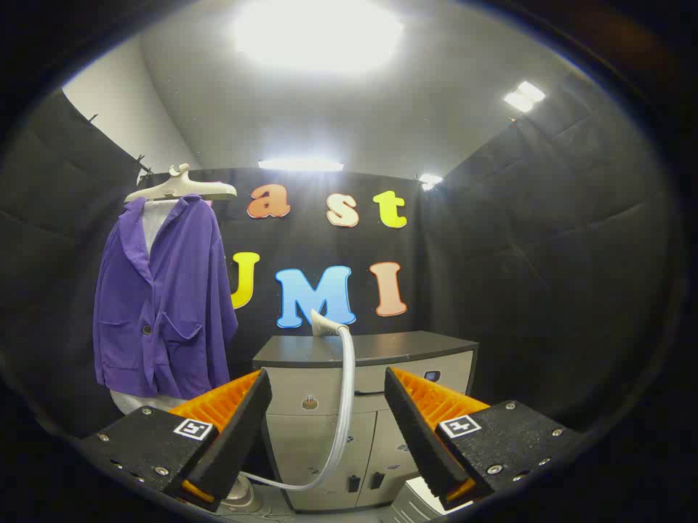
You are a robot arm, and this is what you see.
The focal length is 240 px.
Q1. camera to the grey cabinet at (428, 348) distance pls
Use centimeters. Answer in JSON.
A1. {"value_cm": 50.0}

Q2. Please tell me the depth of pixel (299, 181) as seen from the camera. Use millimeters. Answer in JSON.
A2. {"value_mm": 1280}

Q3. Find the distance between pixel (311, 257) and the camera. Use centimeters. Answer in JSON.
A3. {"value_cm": 112.2}

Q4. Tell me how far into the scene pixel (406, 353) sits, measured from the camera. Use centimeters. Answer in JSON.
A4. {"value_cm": 46.5}

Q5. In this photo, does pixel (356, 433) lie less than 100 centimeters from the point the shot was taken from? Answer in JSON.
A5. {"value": true}

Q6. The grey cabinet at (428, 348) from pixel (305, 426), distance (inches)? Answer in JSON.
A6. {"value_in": 13.6}

